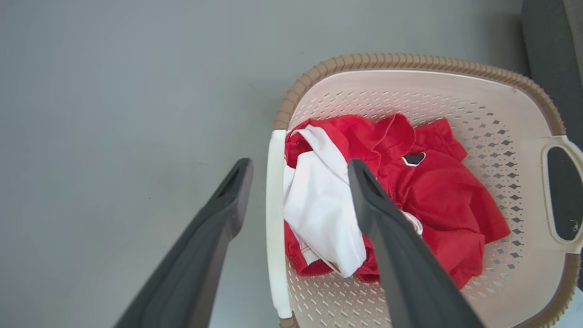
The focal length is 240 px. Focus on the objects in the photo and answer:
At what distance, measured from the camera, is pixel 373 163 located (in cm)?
25.7

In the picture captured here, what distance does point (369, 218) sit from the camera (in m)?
0.082

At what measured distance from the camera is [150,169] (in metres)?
0.275

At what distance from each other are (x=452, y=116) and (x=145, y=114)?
0.350 metres

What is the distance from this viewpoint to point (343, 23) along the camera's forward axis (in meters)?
0.307

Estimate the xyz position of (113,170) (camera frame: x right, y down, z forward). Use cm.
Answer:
(-20.2, 0.7, 26.8)

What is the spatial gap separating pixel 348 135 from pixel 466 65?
0.116m

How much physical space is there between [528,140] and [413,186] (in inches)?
4.59

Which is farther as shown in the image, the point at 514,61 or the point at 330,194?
the point at 514,61

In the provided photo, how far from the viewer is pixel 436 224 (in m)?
0.258

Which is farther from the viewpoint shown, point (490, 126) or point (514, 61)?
point (514, 61)

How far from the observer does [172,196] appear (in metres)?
0.276

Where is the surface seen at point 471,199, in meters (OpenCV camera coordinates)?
(0.199, 0.039, 0.262)

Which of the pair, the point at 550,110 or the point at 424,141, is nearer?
the point at 550,110

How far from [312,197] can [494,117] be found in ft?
0.687

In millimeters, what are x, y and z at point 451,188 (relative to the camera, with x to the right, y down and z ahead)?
(178, 27, 264)

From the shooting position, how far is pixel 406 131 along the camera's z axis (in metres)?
0.257

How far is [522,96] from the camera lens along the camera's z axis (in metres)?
0.210

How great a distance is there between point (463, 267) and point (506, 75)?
19.3 cm

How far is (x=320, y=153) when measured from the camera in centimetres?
21.4

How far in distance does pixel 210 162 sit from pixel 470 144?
307 mm
